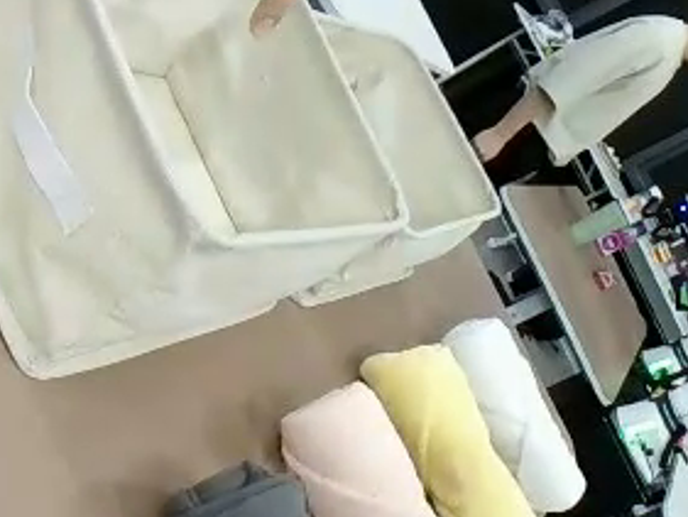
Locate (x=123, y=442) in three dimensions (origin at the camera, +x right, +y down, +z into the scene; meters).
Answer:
(-0.125, 0.099, 0.481)

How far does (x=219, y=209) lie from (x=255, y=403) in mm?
160

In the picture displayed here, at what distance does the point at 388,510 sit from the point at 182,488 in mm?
139

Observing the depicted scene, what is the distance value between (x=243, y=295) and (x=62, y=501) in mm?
163

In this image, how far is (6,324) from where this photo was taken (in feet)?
1.46

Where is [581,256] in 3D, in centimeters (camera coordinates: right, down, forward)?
(67.8, -1.2, 249.5)

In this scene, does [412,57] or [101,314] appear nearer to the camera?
[101,314]

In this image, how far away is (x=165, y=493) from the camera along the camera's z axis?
48.6 cm

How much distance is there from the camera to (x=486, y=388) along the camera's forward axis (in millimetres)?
870

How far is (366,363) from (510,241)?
163.9cm

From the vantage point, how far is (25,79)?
0.42 m

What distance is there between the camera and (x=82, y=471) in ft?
1.45

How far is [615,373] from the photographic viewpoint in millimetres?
2241

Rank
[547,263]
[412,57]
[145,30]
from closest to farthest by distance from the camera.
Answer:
[145,30] → [412,57] → [547,263]

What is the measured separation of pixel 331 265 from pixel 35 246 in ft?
0.72

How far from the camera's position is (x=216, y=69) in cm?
68.9

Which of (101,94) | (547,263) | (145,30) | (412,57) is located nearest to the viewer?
(101,94)

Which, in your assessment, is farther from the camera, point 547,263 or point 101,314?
point 547,263

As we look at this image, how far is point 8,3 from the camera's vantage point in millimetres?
428

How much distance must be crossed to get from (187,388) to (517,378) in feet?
1.41

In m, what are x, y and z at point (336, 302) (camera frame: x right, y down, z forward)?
(-0.007, 0.039, 0.795)

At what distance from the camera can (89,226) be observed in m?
0.42
